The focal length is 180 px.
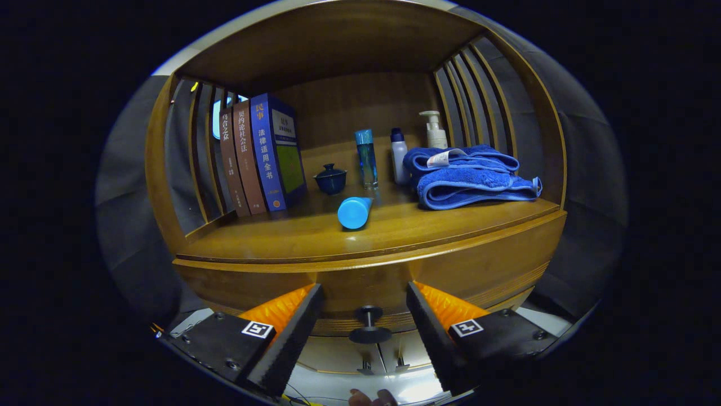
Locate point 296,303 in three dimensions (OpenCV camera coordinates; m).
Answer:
(-0.046, 0.072, 0.104)

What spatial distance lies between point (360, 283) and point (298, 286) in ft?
0.168

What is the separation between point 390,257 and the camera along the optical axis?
0.440ft

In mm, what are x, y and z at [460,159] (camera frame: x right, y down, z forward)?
(120, -73, 202)

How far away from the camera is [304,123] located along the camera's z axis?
421mm

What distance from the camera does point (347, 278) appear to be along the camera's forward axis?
0.129 metres

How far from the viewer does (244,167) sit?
28.7cm

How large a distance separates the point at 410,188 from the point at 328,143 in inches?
10.19

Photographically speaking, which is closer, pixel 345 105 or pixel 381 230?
pixel 381 230

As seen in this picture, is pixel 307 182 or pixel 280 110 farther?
pixel 307 182

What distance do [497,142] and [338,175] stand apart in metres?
0.315

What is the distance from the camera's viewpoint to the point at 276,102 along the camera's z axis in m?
0.288

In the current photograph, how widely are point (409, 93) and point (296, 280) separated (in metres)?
0.537

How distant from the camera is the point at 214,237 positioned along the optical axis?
21.1 cm

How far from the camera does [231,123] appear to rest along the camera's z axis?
0.811ft

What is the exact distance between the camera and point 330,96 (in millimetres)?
397

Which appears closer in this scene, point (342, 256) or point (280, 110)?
point (342, 256)

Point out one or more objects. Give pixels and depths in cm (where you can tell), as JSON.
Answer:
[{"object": "dark blue lidded cup", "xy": [330, 179], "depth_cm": 35.2}, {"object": "warm brown wooden cabinet", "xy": [360, 276], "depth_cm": 12.9}, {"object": "blue cylindrical bottle", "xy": [355, 211], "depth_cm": 18.1}, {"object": "wooden countertop", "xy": [293, 237], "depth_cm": 19.0}, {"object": "black drawer knob", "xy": [369, 325]}]
